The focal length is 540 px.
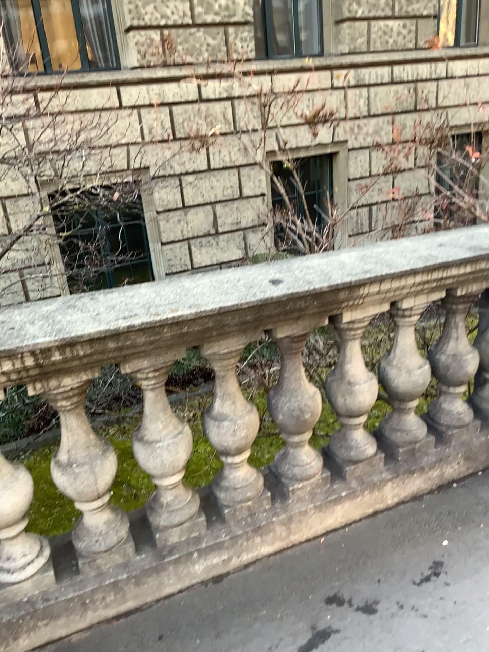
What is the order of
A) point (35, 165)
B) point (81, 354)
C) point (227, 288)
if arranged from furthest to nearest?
point (35, 165) → point (227, 288) → point (81, 354)

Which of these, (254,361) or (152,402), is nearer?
(152,402)

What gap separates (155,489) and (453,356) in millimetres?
1317

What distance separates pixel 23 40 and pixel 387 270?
135 centimetres

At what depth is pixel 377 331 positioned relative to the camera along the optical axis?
6.74 ft

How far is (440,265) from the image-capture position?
1871 millimetres

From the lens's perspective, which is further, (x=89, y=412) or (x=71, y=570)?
(x=89, y=412)

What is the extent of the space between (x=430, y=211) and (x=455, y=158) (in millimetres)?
480

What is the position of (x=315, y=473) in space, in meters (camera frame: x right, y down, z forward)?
(0.28, 0.60, 2.10)

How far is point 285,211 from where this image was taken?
8.66ft

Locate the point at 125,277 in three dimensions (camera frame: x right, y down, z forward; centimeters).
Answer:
(-74, -26, 334)

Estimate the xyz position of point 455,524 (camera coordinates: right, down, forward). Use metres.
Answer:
(0.83, 0.81, 2.11)

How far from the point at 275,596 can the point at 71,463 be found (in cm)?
84

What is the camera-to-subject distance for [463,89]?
10.8ft

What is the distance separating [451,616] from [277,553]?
617 mm

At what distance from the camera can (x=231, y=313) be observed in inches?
61.6

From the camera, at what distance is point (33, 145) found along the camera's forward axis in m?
1.96

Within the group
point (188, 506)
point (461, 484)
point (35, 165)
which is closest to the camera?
point (188, 506)

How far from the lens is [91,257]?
3176 mm

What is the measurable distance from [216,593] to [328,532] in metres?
0.50

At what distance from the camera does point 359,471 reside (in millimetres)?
2131

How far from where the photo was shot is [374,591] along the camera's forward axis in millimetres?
1838

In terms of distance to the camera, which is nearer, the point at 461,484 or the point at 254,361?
the point at 461,484
